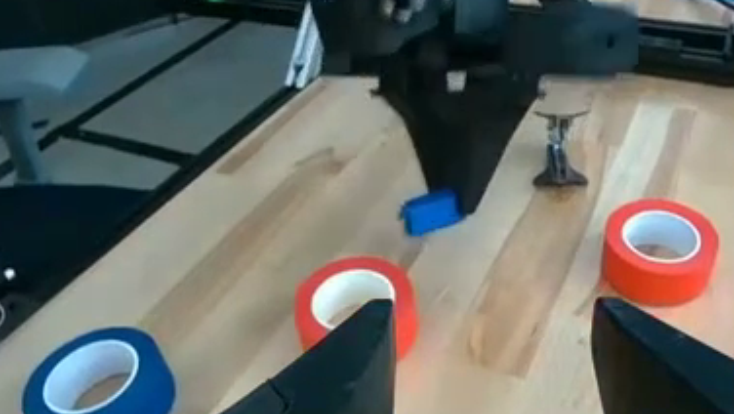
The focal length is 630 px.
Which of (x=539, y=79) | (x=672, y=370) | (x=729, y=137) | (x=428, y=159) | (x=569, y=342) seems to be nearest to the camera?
(x=672, y=370)

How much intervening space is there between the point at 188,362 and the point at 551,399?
0.608ft

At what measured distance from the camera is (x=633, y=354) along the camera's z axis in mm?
82

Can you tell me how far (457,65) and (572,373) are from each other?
0.537 feet

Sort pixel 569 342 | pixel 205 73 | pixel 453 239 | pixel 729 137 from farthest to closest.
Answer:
pixel 205 73 > pixel 729 137 > pixel 453 239 > pixel 569 342

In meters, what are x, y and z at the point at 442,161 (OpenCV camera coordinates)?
(0.042, -0.025, 0.348)

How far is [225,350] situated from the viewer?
342 millimetres

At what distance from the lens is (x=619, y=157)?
43.2cm

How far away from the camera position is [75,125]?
8.063 ft

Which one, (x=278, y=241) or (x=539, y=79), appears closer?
(x=539, y=79)

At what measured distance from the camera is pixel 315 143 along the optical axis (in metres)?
0.496

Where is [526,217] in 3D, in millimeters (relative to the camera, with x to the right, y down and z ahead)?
(101, 7, 394)

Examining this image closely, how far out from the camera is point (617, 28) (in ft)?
0.923

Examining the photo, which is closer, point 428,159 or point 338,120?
point 428,159

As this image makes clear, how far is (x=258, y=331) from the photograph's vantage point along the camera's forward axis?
350 mm

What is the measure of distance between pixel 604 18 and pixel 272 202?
9.83 inches

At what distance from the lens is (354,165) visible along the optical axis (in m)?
0.465

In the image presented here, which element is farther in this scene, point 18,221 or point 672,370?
point 18,221

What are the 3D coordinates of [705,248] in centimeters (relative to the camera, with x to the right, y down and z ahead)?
(17.9, 2.2, 31.6)

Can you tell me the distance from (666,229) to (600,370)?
0.909 feet

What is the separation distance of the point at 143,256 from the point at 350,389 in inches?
14.28

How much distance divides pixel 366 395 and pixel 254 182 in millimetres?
390

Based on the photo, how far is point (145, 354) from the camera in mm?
315
